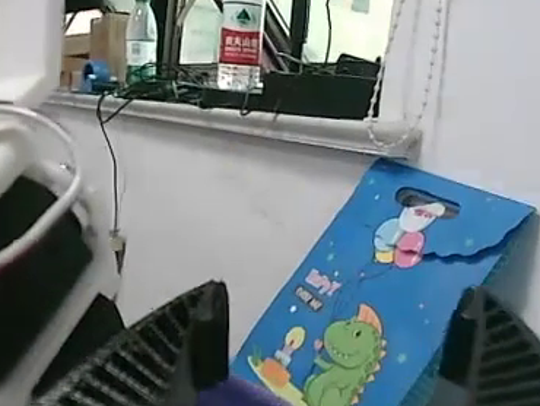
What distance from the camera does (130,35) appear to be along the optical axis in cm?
130.7

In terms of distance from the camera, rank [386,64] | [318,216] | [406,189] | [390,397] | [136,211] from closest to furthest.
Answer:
[390,397] → [406,189] → [386,64] → [318,216] → [136,211]

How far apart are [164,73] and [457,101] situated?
0.833m

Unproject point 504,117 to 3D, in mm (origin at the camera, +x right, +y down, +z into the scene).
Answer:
(192, -70, 534)

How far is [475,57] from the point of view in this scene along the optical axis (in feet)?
1.843

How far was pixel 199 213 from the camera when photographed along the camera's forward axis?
0.938 m

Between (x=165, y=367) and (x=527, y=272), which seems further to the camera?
(x=527, y=272)

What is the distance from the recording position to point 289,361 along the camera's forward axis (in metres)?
0.588

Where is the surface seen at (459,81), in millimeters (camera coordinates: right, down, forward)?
(167, -108, 574)

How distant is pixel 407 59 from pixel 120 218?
0.698 meters

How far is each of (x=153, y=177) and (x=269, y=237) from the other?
0.336 m

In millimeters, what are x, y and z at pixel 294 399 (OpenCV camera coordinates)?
(20, 164, 560)

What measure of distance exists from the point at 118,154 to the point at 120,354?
1.113 meters

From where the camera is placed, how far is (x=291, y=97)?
2.481ft

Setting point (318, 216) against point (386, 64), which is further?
point (318, 216)

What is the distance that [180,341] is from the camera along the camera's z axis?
0.110 m

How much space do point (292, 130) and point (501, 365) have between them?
62.5cm

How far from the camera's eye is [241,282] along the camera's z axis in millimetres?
848

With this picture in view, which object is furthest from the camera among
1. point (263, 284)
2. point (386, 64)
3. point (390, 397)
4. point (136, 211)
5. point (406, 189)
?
point (136, 211)

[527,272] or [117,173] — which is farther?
[117,173]

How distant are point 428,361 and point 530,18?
0.283 meters

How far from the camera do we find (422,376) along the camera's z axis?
0.501 meters

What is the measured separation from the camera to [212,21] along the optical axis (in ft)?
4.724
